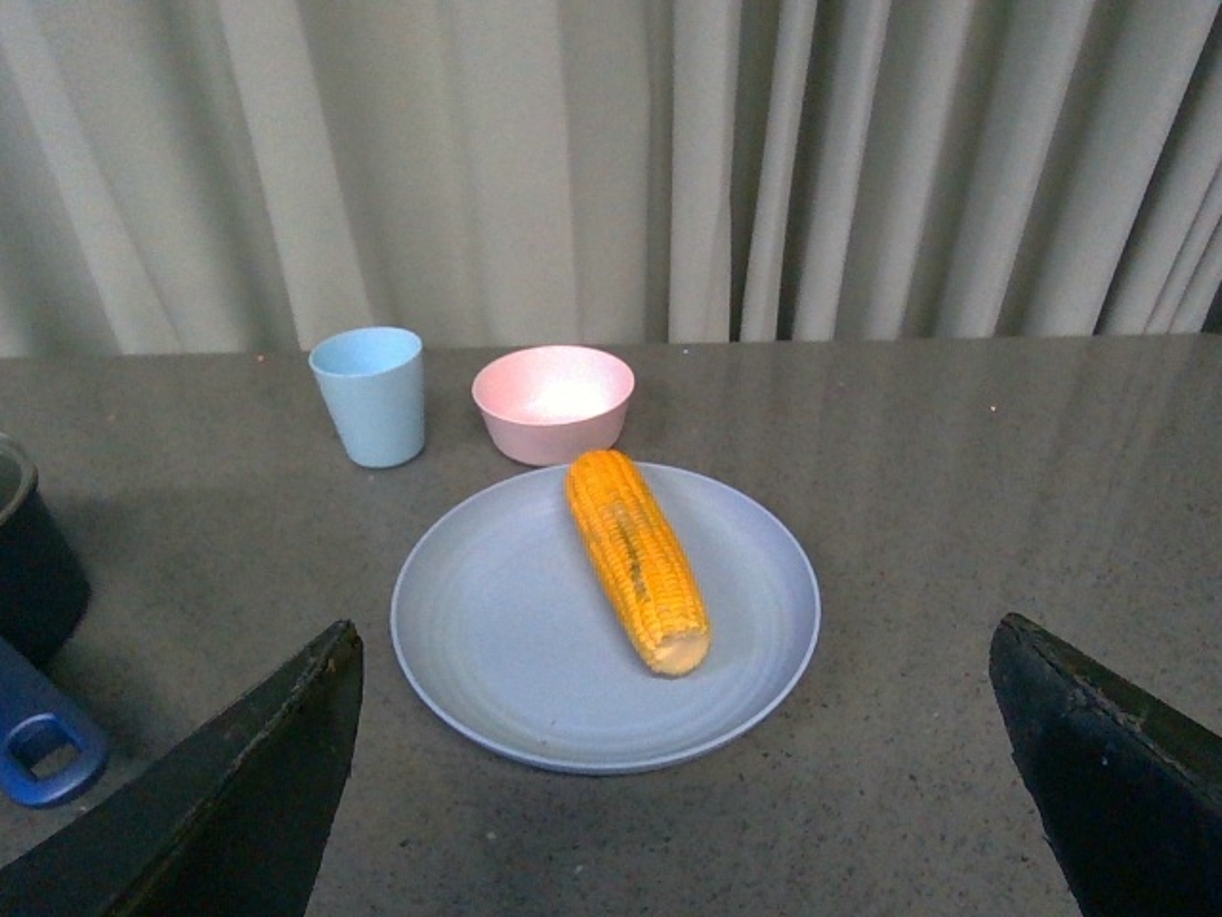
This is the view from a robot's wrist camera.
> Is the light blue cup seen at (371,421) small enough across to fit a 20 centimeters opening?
Yes
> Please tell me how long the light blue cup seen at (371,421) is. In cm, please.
10.0 centimeters
